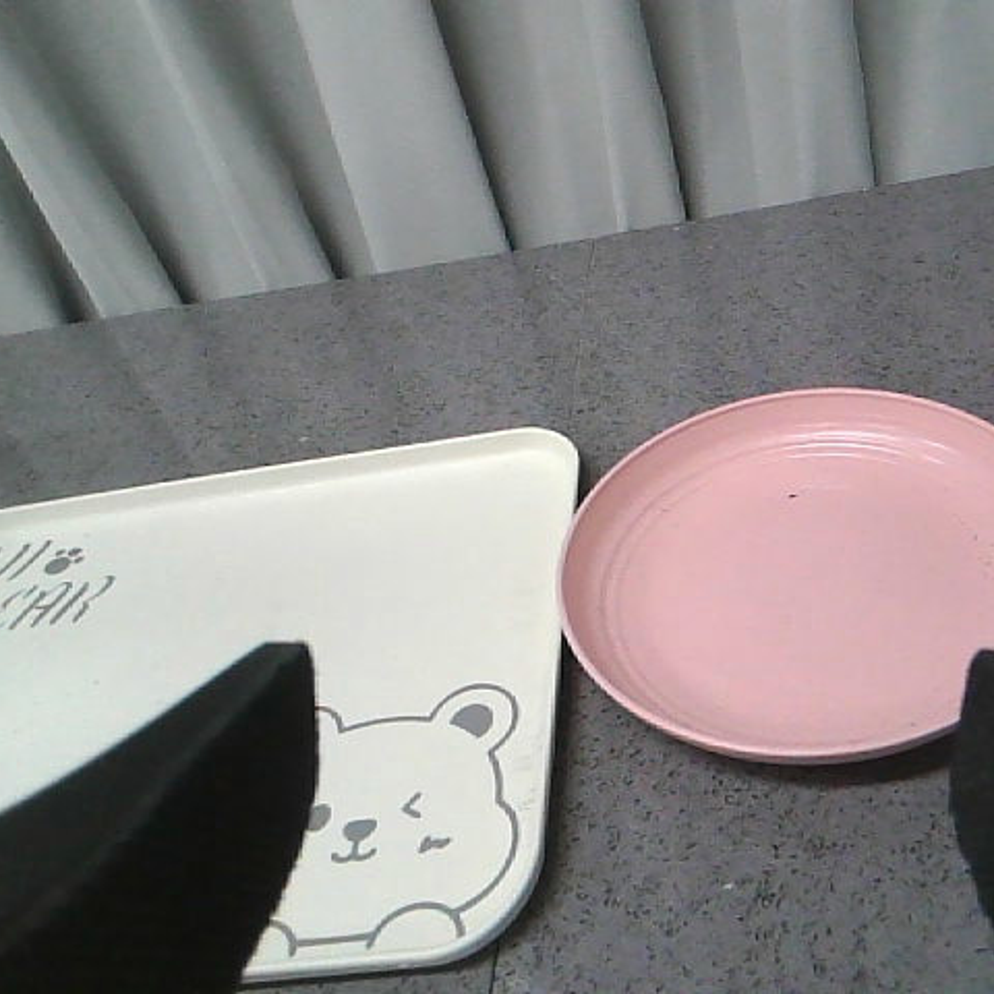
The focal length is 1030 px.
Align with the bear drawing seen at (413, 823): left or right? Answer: left
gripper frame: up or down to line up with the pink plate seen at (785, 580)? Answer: down
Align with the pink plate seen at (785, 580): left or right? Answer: right
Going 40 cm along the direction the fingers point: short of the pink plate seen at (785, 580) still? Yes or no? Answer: no
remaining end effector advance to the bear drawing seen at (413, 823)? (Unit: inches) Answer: about 7.6 in
